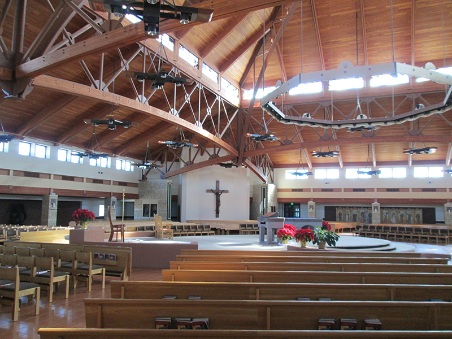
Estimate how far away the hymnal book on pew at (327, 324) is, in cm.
250.0
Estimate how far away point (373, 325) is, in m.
2.482
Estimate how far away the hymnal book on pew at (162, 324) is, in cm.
249.0
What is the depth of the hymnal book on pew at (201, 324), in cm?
247.9
